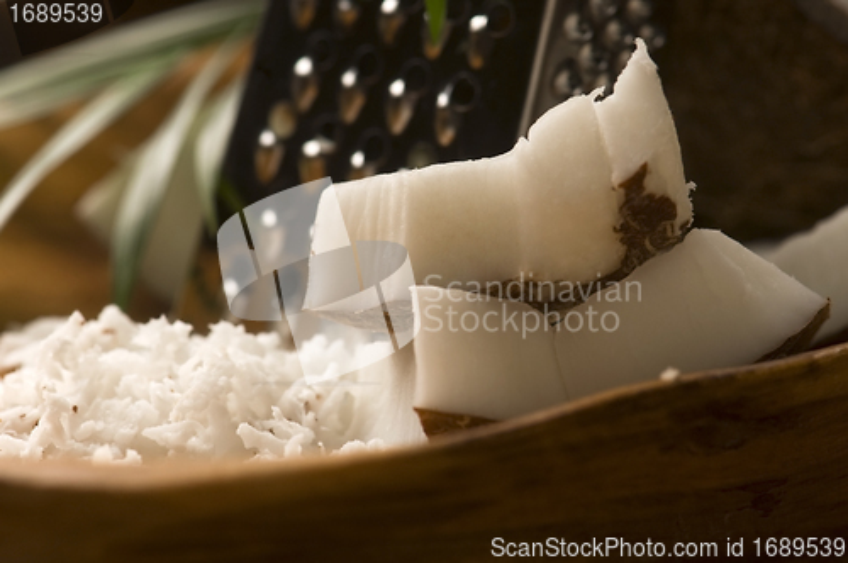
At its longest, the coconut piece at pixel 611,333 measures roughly 7.0 cm.
